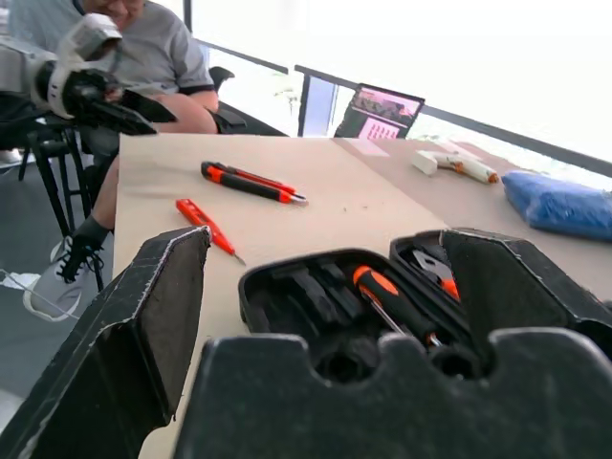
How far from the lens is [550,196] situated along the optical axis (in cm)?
49.6

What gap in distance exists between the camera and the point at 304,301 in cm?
28.6

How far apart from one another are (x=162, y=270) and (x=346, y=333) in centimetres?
22.1

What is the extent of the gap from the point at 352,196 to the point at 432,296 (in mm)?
265

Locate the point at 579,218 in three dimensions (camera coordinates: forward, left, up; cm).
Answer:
(48.1, -35.9, 1.2)

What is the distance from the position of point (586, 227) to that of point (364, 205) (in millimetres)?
286

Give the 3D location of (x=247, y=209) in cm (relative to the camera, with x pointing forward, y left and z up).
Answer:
(44.6, 6.2, 2.2)

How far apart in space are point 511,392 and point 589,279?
48.7cm

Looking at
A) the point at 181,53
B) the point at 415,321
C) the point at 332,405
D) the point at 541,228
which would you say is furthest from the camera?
the point at 181,53

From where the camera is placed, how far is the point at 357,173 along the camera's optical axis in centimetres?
61.9

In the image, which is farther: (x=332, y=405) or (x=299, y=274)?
(x=299, y=274)

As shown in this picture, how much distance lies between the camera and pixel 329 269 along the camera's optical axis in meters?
0.317

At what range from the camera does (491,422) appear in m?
0.042

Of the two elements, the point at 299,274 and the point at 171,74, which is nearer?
the point at 299,274

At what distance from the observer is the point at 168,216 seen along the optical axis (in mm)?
403

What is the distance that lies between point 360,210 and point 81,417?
45.7 cm

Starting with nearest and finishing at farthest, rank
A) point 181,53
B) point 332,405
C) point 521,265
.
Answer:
1. point 332,405
2. point 521,265
3. point 181,53

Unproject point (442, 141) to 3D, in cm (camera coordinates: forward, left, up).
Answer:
(90.9, -34.2, 21.0)

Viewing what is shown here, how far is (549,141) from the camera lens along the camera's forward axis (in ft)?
2.710

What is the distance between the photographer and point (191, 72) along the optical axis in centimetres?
100.6

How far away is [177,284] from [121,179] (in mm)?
427

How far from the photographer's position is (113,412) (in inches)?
2.26

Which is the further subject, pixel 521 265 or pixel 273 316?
pixel 273 316
